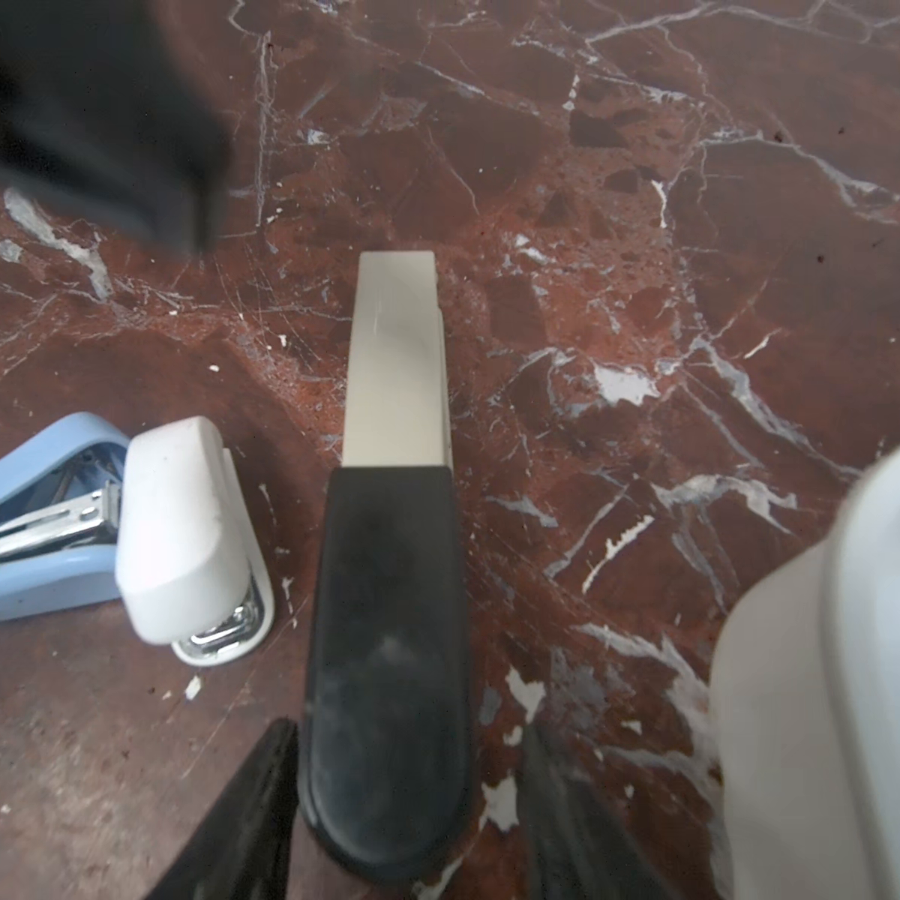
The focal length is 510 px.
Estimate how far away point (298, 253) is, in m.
0.203
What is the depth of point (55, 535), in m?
0.131
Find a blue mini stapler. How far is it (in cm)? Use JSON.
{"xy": [8, 551], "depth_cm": 12.9}
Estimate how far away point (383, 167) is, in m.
0.224
